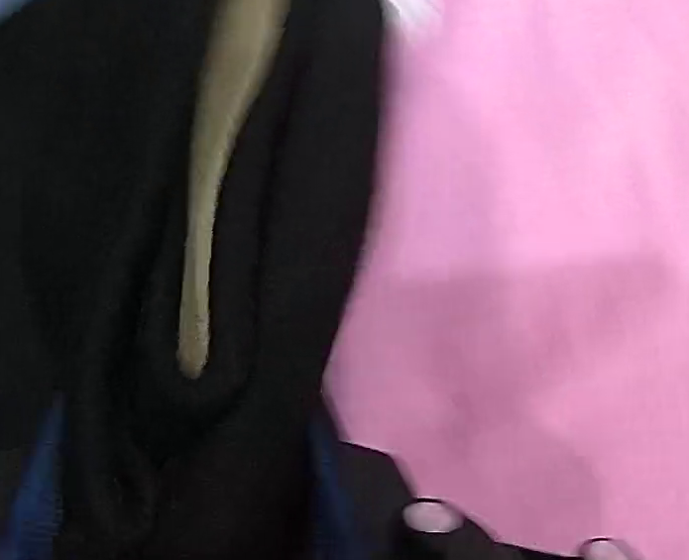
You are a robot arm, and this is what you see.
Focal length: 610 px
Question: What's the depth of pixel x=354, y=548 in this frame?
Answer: 8.1 centimetres.

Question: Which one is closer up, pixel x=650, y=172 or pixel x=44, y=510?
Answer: Pixel x=44, y=510.

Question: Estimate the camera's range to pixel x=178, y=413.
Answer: 11.0 centimetres.

